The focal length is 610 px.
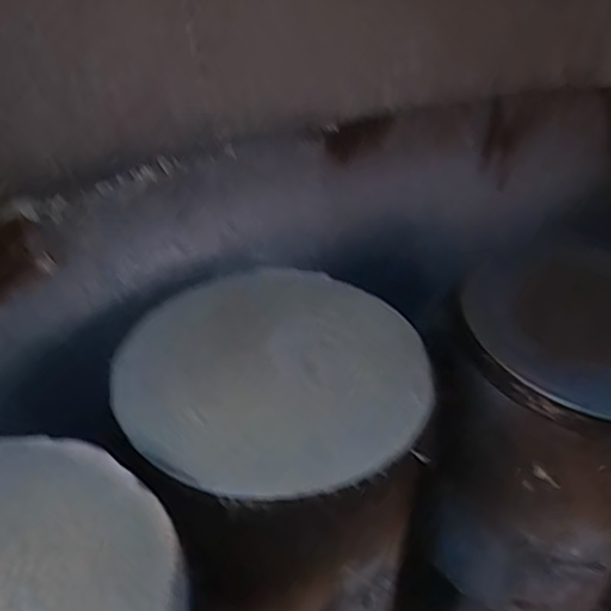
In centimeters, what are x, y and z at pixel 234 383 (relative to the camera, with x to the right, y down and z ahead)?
(-8.1, 8.9, 69.2)

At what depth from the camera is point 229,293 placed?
801 millimetres

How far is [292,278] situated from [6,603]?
511mm

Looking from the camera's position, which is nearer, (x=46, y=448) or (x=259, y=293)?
(x=46, y=448)

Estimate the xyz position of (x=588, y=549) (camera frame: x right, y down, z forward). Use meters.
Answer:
(0.401, 0.346, 0.860)

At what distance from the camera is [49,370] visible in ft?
2.816

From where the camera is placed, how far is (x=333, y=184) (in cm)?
107.6

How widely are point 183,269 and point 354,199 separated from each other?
0.335m

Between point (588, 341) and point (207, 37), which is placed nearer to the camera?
point (207, 37)

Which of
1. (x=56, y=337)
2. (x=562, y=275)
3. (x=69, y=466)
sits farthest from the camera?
(x=562, y=275)

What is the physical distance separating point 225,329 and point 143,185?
254 mm

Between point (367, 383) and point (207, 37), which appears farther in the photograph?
point (207, 37)

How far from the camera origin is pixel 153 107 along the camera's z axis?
100.3 cm

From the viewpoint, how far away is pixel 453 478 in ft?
2.913

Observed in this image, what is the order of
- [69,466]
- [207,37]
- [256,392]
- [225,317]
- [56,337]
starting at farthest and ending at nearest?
[207,37] > [56,337] > [225,317] > [256,392] > [69,466]

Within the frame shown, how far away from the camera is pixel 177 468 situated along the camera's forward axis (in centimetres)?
61.5

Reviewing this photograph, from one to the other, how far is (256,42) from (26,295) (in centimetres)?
54.0

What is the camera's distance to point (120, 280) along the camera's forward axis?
89.9 centimetres

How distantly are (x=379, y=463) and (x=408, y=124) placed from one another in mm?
699

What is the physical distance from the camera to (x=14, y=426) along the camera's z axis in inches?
33.08

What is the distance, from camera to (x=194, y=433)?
645 mm

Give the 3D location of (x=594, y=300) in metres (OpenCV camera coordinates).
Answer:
(0.504, -0.008, 1.060)

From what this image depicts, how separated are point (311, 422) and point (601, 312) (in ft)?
2.182
